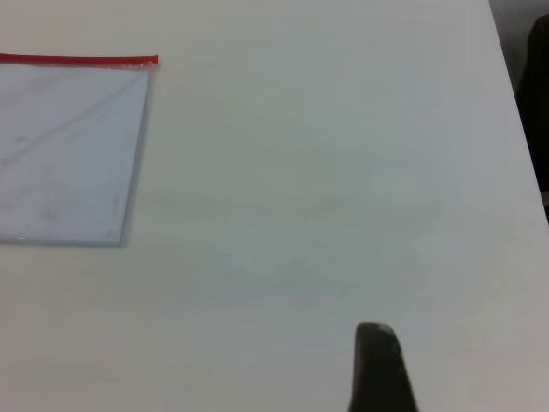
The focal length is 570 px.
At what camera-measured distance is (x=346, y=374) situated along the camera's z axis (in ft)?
1.542

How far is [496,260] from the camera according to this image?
1.755 ft

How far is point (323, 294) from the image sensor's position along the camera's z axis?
1.662 ft

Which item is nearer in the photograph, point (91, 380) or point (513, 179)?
point (91, 380)

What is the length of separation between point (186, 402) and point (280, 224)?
18.2 centimetres

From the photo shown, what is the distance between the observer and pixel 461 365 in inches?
18.85

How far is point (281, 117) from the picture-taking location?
616mm

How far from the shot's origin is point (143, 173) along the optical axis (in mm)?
566

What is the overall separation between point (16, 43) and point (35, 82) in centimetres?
6.9

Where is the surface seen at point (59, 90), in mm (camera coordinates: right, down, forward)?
(-233, -125, 617)

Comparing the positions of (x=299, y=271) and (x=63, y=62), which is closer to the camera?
(x=299, y=271)

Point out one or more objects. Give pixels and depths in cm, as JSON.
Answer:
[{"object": "bag", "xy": [50, 147], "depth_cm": 57.6}]

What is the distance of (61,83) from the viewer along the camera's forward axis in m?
0.623

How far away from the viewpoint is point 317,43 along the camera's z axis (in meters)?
0.679

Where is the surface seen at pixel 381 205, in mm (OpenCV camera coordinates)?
(105, -1, 561)

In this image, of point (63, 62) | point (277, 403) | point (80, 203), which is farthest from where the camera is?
point (63, 62)

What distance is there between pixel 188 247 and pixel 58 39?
1.035ft

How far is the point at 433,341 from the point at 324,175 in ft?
0.629
